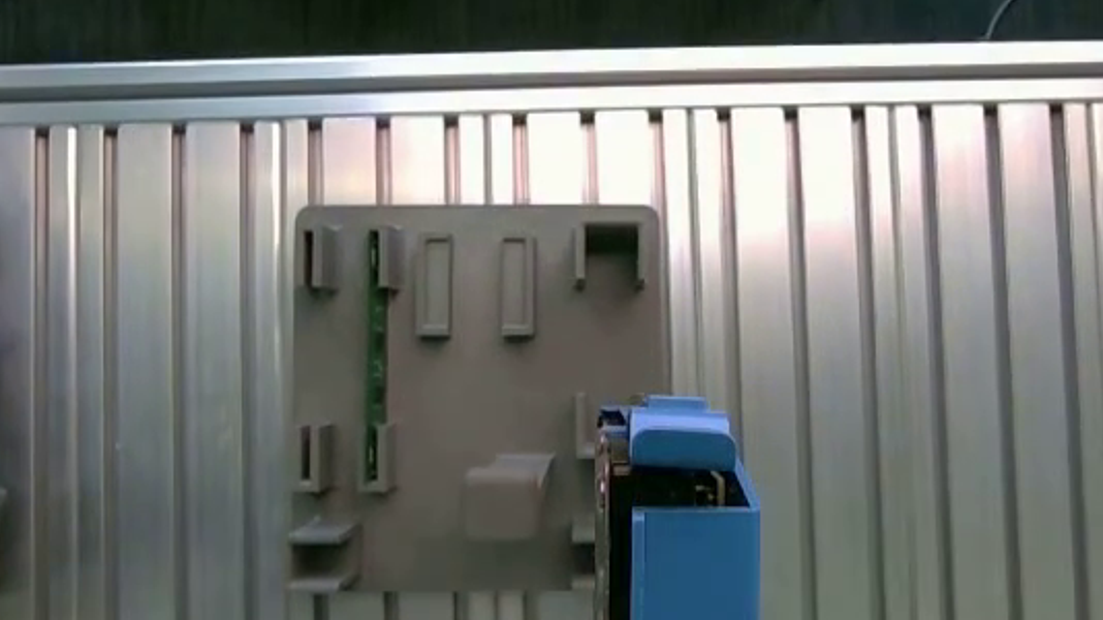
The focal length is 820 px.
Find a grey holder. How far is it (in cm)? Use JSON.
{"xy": [467, 335], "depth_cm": 45.7}
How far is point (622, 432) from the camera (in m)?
0.15
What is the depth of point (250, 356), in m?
0.46
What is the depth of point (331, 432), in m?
0.45
